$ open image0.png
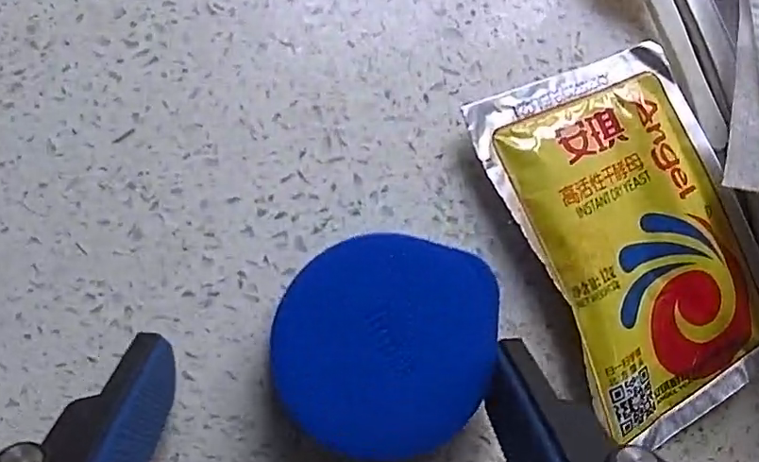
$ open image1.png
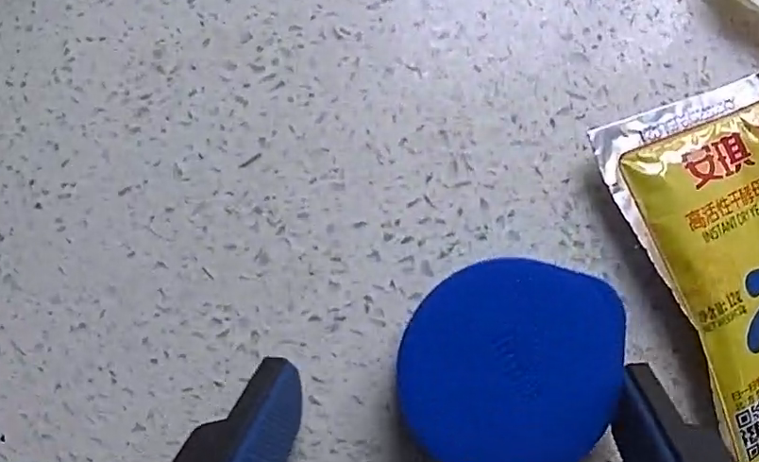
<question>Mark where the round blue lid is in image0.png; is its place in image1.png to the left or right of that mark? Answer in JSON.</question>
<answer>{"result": "right"}</answer>
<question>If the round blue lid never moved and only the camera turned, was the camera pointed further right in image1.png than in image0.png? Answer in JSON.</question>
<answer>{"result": "no"}</answer>
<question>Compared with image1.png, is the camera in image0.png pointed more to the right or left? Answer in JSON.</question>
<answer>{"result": "right"}</answer>
